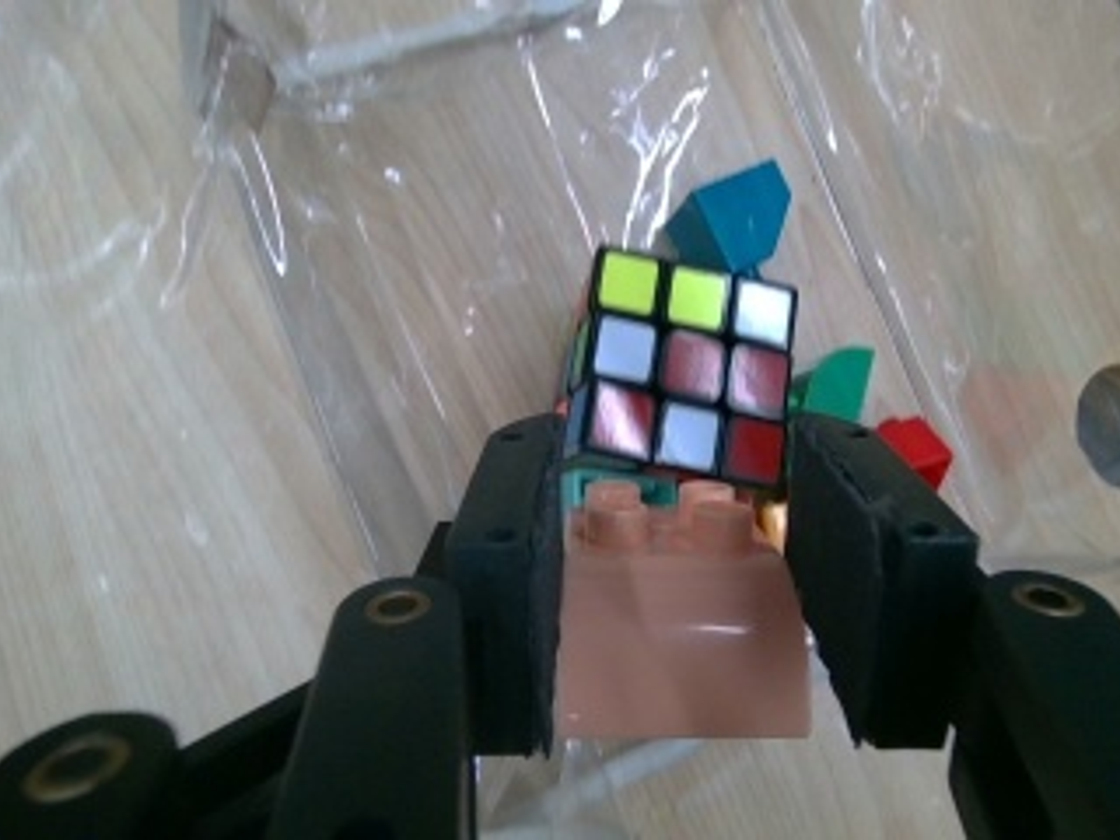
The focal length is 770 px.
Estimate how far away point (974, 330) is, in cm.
28.7
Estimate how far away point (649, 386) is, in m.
0.193
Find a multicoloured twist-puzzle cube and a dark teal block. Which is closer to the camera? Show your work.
Multicoloured twist-puzzle cube: pixel (684, 365), depth ≈ 19.6 cm
Dark teal block: pixel (733, 215), depth ≈ 23.4 cm
Compare the depths: 19.6 < 23.4
Answer: multicoloured twist-puzzle cube
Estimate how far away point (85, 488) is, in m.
0.214
